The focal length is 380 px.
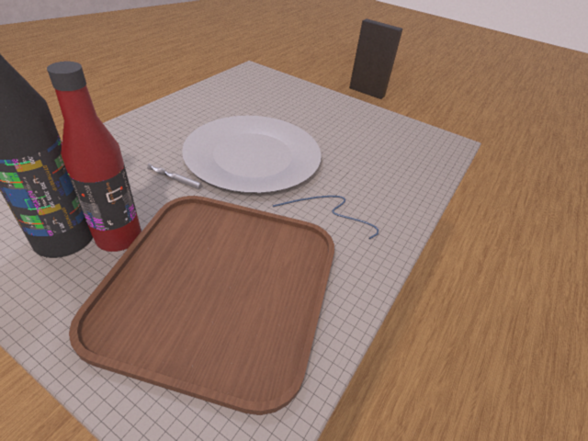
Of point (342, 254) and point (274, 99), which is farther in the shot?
point (274, 99)

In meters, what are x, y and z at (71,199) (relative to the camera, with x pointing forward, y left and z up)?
(0.454, 0.267, 0.025)

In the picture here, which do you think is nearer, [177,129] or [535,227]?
[177,129]

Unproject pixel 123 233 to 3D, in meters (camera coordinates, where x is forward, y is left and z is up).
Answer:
(0.487, 0.219, -0.017)

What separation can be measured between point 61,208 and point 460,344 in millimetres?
1188

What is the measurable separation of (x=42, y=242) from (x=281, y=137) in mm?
435

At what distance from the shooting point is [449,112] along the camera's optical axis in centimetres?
243.8

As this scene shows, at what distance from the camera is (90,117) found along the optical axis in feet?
1.29

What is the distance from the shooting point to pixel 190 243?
1.704 ft

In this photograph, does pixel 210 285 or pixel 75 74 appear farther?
pixel 210 285

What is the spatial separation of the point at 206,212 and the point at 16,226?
0.831 ft

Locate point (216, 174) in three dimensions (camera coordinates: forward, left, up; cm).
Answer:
(62.4, 12.8, 7.6)

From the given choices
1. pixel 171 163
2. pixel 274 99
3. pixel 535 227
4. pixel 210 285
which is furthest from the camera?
pixel 535 227

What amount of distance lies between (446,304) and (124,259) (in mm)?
1154

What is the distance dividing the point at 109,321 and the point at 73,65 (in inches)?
10.58

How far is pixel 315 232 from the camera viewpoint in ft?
1.82

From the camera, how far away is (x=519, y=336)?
125.3cm

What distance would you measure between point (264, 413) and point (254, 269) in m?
0.18

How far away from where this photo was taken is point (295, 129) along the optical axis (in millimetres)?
749

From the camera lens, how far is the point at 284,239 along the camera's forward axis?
0.54m

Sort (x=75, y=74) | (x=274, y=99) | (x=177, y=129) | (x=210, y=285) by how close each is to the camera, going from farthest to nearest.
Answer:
(x=274, y=99) → (x=177, y=129) → (x=210, y=285) → (x=75, y=74)

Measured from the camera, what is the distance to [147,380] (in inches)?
14.86

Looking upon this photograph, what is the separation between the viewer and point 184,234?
529 mm
